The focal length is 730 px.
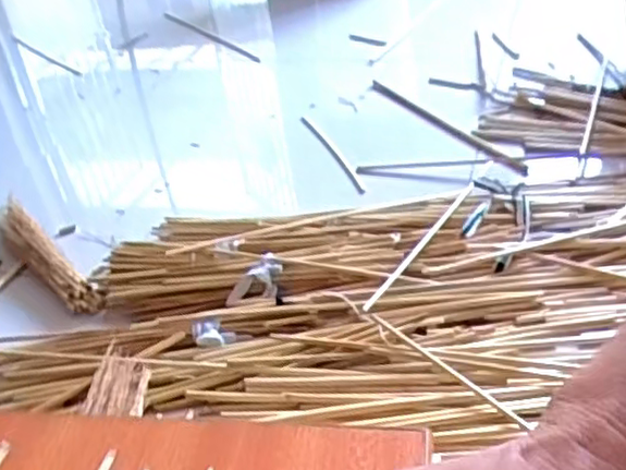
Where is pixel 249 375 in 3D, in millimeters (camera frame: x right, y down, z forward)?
(-66, 147, 757)

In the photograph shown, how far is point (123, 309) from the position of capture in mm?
884

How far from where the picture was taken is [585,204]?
0.920 m

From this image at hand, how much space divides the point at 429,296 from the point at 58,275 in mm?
471

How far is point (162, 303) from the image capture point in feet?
2.869

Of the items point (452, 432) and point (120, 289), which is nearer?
point (452, 432)

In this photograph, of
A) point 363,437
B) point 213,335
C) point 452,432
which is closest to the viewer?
point 363,437

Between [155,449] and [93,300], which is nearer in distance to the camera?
[155,449]

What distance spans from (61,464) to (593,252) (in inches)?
25.30

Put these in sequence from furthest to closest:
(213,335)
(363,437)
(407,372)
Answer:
(213,335)
(407,372)
(363,437)

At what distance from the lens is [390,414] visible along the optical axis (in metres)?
0.696

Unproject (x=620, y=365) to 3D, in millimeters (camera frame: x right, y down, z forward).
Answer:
(100, 43, 236)

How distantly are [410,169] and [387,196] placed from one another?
0.242 feet

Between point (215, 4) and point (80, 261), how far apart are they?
1.913m

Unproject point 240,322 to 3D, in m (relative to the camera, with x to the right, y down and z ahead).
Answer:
(-0.082, 0.098, 0.818)

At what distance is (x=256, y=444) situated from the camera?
0.430 meters

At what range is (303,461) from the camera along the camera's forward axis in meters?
0.416

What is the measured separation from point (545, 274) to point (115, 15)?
2.251m

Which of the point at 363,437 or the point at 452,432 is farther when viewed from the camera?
the point at 452,432

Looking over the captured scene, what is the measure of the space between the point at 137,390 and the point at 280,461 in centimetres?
37.0

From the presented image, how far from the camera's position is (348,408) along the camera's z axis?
2.319 ft

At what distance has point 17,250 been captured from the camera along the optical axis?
3.240ft

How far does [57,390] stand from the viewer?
2.621 ft
